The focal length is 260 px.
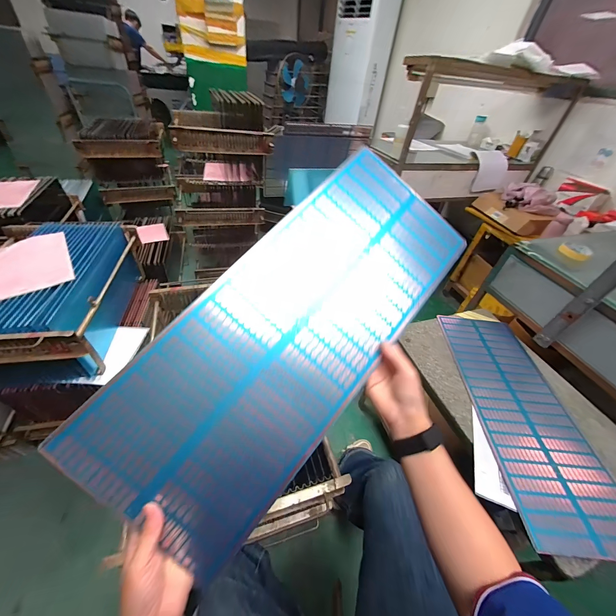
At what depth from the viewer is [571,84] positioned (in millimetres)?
1339

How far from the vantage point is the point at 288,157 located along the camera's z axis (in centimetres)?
146.5

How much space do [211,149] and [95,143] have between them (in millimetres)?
831

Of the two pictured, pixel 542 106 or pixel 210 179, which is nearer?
pixel 210 179

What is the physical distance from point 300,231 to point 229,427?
11.55 inches

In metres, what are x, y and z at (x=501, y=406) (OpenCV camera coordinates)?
(0.548, 0.278, 0.743)

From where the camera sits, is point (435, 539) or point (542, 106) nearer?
point (435, 539)

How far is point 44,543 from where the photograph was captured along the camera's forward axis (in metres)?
0.787

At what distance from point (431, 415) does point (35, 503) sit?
4.051ft

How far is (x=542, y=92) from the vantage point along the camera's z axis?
147.2 centimetres

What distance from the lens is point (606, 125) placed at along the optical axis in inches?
48.78

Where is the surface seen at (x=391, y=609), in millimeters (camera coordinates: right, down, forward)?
(143, 516, 449)

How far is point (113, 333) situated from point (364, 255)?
910 millimetres

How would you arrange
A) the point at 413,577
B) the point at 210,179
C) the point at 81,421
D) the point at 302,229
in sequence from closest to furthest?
the point at 81,421
the point at 302,229
the point at 413,577
the point at 210,179

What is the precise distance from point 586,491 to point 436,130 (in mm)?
2505

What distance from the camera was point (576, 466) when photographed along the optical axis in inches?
25.80

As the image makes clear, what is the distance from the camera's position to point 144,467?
309mm

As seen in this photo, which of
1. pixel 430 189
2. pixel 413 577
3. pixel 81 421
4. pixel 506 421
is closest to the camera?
pixel 81 421

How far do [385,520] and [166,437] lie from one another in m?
0.490

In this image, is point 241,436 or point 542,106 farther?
point 542,106

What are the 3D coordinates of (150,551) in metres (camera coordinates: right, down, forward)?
(-0.168, 0.260, 0.280)

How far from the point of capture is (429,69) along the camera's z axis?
41.52 inches

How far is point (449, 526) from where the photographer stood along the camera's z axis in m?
0.313
